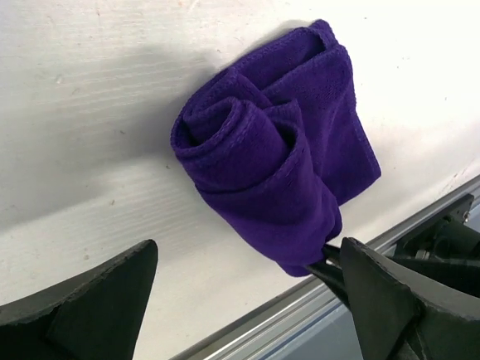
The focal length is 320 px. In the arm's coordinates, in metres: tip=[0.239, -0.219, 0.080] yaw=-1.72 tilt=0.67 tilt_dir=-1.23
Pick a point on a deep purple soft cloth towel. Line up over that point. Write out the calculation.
Deep purple soft cloth towel: pixel (272, 146)
Going straight down, the gripper lands at: (219, 212)
Error right in the picture ≈ 0.024 m
Error up in the picture ≈ 0.034 m
Picture right, in the arm's axes = (cos(yaw), sin(yaw)) = (cos(-1.72), sin(-1.72)) = (-0.149, -0.989)
Picture up, in the arm's axes = (-sin(yaw), cos(yaw)) = (0.989, -0.149)
Move = error right × picture right + error up × picture up = 0.024 × (-0.149, -0.989) + 0.034 × (0.989, -0.149) = (0.030, -0.029) m
Goal = tip + move = (0.239, -0.219) + (0.030, -0.029) = (0.269, -0.248) m
Length of the move = √(0.030² + (-0.029)²) = 0.042 m
Lined up already (within 0.02 m)? 0.042 ≥ 0.02, so no
